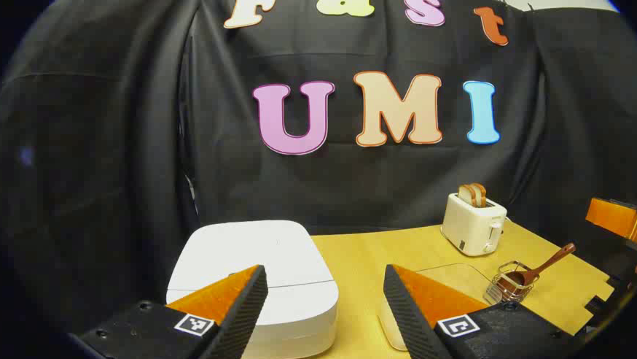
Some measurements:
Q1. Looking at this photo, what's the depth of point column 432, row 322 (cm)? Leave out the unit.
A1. 6.8

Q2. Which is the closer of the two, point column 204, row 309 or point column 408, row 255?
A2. point column 204, row 309

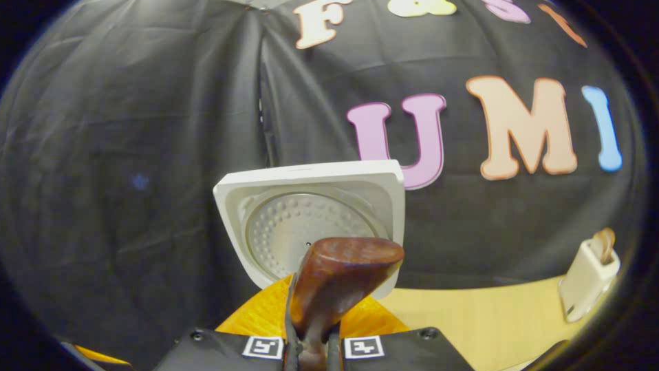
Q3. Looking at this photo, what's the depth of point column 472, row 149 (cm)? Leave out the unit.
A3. 49.9

